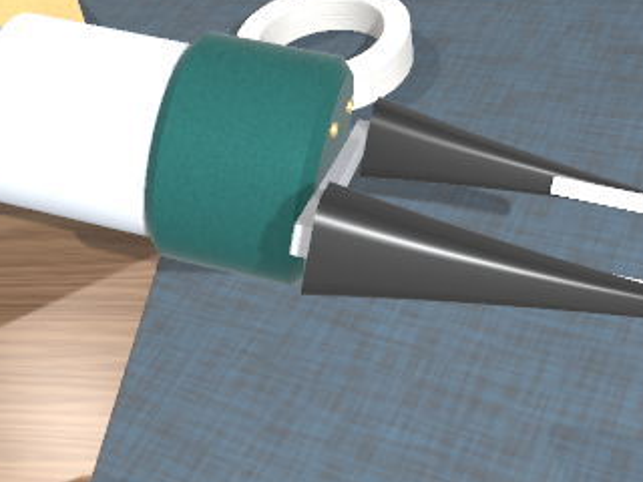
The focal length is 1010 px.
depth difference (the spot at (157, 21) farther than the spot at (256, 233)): 38.3 cm
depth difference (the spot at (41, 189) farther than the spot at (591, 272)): 4.4 cm
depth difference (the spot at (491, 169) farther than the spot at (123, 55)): 5.5 cm
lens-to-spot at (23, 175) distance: 32.5 cm
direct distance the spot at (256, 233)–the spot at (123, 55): 7.3 cm
